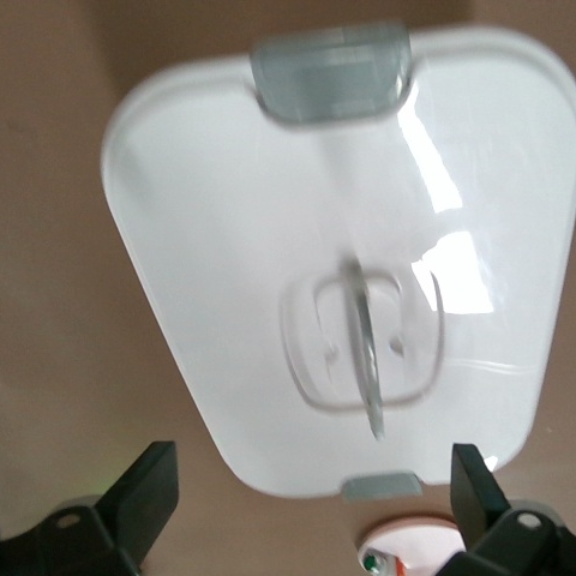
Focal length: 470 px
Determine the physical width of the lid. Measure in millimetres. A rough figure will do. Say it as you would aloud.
two hundred thirty-six millimetres
